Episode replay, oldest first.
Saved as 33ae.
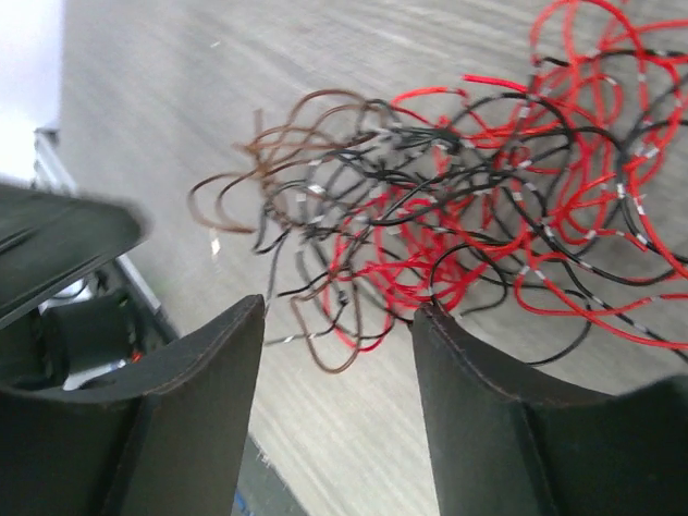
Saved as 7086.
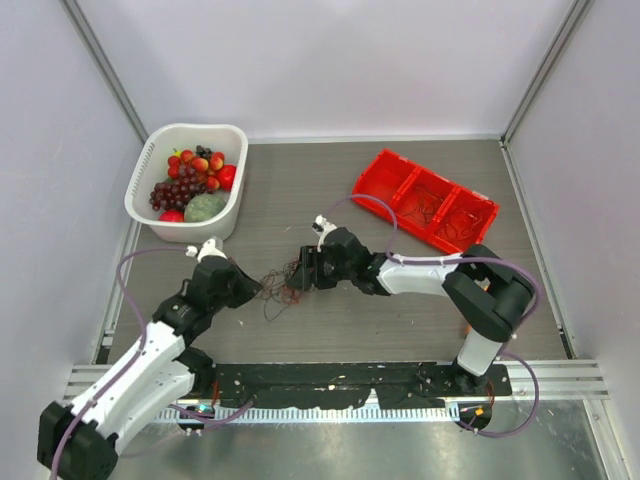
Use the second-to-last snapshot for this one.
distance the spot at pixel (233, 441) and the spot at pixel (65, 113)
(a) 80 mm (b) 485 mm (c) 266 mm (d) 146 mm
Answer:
(b)
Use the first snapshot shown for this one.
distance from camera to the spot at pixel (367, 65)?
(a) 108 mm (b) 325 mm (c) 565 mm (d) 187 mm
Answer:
(d)
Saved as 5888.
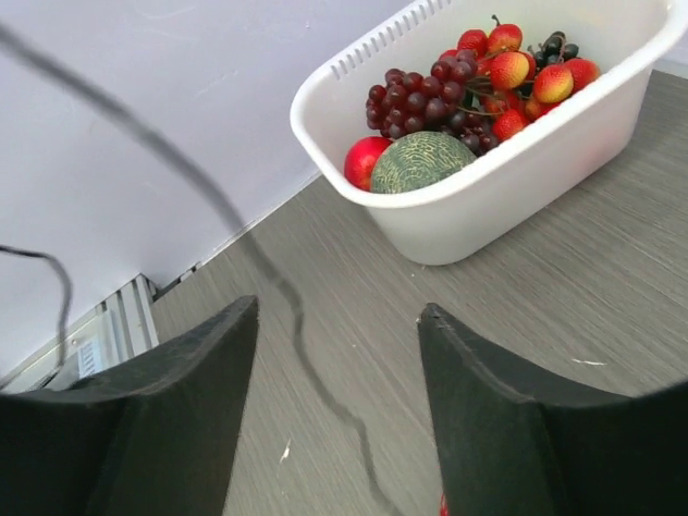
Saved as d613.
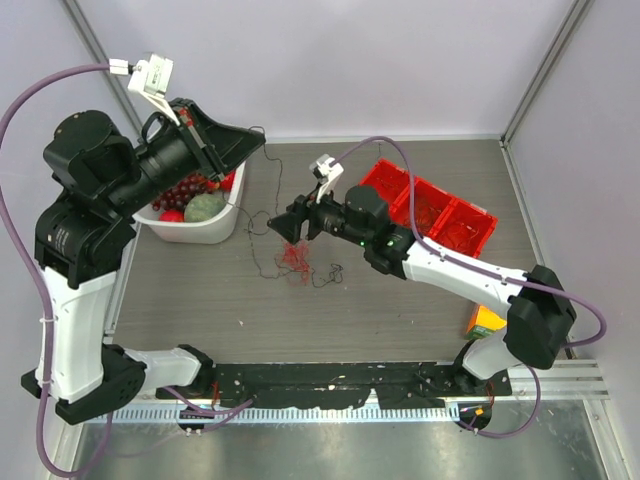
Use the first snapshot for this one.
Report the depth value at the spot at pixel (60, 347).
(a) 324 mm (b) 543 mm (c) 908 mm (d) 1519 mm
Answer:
(a)
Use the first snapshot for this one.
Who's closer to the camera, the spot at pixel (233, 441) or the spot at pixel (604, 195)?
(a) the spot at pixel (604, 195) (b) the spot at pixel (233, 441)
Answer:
(b)
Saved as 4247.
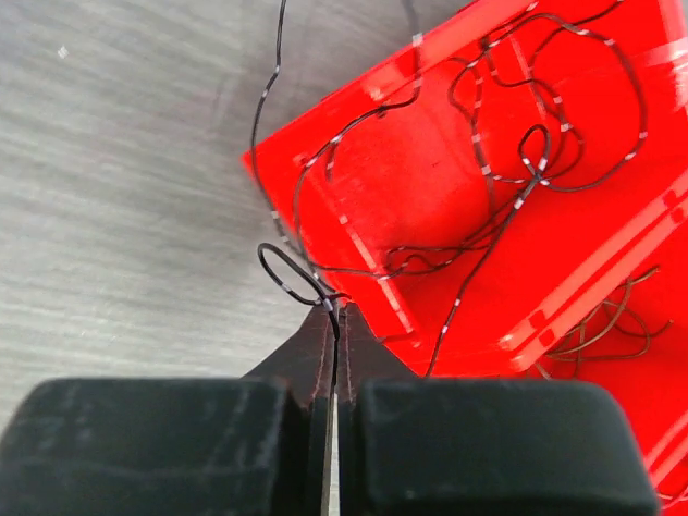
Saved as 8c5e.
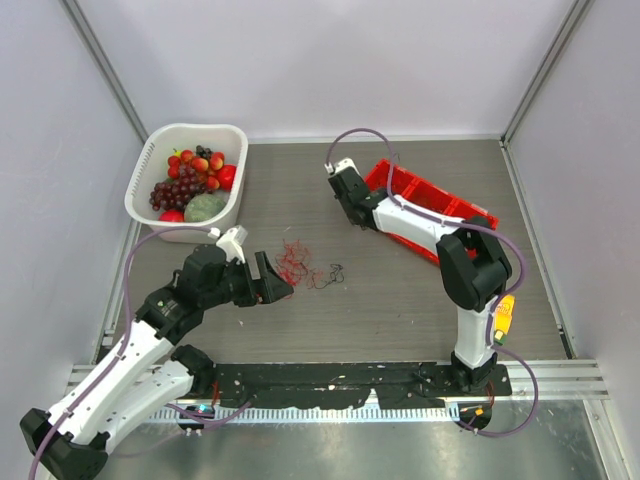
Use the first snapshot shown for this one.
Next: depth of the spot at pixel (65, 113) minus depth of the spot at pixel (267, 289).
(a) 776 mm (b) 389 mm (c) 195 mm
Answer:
(c)
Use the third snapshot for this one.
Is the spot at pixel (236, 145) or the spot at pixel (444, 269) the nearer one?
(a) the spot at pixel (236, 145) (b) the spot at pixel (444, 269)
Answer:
(b)
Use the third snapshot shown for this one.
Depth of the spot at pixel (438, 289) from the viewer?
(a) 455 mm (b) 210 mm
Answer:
(a)
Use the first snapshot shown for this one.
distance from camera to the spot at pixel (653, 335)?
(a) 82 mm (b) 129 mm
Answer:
(b)
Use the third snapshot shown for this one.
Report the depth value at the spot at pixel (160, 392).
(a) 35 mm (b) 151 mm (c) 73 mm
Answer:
(c)
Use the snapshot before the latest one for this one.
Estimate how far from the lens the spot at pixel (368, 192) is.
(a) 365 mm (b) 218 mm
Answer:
(b)
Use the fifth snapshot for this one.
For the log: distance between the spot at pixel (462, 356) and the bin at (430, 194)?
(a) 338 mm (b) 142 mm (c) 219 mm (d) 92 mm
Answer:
(d)
